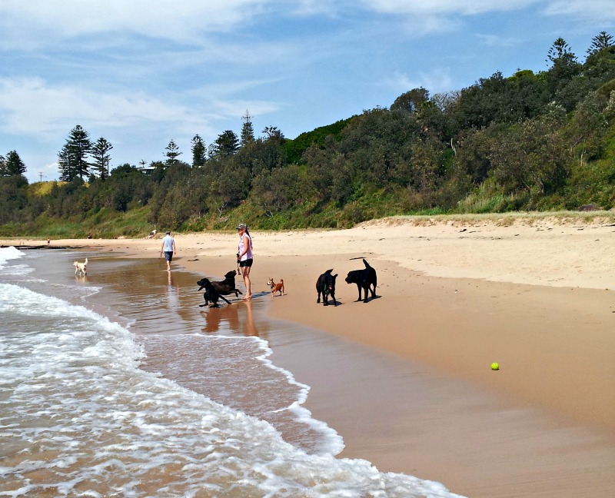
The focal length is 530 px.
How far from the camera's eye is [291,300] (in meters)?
10.7

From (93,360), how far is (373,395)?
376 cm

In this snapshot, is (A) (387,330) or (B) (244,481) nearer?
(B) (244,481)

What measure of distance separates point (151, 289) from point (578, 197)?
18.4 metres

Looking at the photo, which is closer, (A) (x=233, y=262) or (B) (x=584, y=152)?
(A) (x=233, y=262)

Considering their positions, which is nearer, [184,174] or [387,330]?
[387,330]

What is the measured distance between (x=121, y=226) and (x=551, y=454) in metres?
60.5

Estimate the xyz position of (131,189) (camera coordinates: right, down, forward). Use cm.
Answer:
(-2227, -752, 6656)

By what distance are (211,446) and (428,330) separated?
386 centimetres

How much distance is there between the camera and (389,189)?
117ft

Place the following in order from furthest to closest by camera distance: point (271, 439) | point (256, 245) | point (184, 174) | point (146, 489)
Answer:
1. point (184, 174)
2. point (256, 245)
3. point (271, 439)
4. point (146, 489)

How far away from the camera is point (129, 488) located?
3.31 m

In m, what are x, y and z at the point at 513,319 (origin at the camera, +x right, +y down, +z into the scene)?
(2.73, 0.93, 6.98)

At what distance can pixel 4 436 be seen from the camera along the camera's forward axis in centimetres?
420

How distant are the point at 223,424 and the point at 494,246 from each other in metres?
12.3

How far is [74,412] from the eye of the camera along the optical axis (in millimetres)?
4730

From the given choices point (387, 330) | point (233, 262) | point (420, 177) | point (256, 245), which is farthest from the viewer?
point (420, 177)

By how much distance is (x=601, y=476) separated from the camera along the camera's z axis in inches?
119

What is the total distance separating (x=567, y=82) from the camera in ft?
126

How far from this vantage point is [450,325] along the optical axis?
7.05 metres

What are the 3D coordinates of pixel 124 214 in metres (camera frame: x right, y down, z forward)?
(-21.76, -4.08, 62.84)

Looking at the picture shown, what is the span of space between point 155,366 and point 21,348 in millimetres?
2390

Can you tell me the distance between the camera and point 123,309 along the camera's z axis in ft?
35.6
